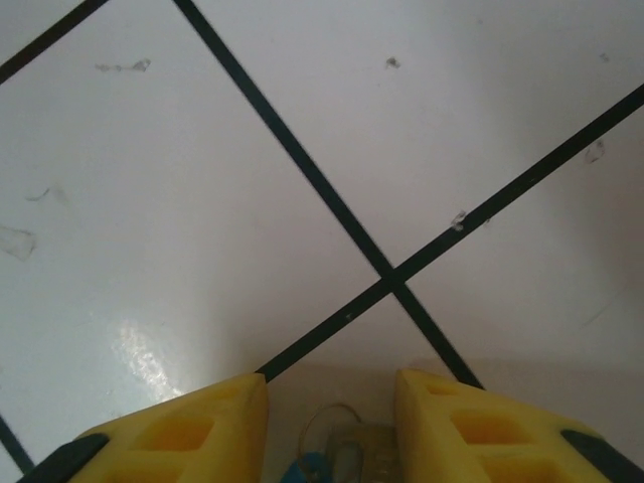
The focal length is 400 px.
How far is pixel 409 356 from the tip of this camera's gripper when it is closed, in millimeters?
20

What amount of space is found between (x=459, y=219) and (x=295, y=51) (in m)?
0.06

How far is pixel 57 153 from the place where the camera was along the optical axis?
9.9cm

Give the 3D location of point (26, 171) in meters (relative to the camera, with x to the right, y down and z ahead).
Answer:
(-0.074, -0.019, 0.099)

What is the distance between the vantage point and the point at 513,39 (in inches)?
3.70

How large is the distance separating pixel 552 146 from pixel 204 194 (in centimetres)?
8.4

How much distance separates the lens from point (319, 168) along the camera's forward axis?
0.10 m

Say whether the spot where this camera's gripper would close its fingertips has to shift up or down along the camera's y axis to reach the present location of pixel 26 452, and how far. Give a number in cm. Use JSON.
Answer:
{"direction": "down", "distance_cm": 1.7}

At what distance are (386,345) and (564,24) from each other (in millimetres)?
87

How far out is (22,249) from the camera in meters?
0.10

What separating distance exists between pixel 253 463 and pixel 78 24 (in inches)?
4.37

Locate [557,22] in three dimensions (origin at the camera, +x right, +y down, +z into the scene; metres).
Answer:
(0.056, -0.053, 0.094)

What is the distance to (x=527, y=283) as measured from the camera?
9.3 centimetres

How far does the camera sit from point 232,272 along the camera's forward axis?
0.10 metres

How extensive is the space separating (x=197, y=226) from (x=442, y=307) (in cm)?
6.2

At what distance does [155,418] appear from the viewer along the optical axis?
2.73 inches

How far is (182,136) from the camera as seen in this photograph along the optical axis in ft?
0.32

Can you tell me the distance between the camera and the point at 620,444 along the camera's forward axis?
0.301ft

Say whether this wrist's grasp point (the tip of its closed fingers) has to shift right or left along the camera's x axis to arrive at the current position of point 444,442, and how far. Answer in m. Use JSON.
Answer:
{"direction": "right", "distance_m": 0.017}

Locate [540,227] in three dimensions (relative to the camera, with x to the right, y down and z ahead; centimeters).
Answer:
(5.2, -0.4, 9.3)

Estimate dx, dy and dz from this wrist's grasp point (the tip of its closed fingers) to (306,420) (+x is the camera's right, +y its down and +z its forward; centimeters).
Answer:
(-0.6, 0.7, 0.2)

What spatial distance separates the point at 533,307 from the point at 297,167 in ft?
0.21
